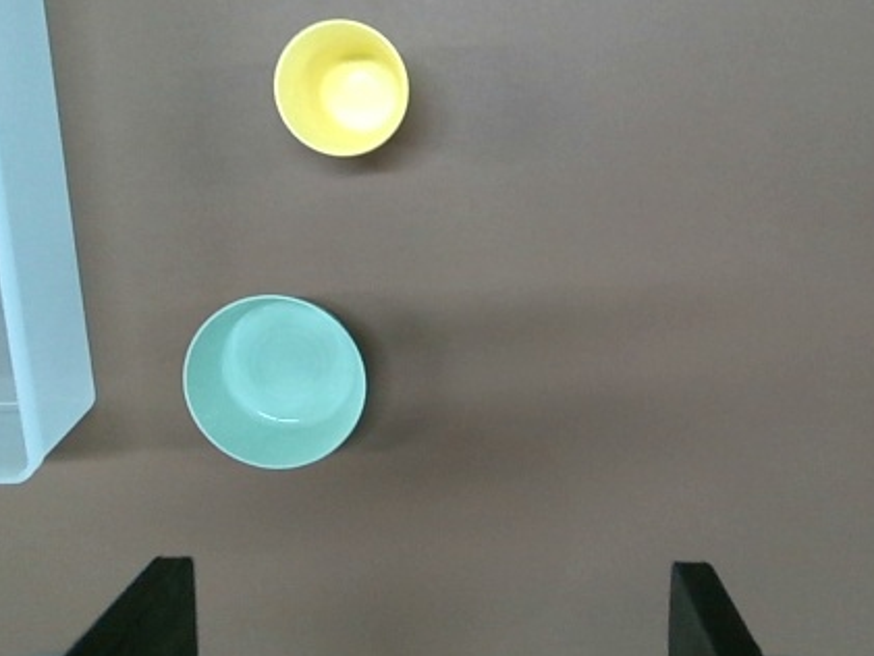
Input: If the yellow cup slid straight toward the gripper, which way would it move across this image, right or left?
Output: right
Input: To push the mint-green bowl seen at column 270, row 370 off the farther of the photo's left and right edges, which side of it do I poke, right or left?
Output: left
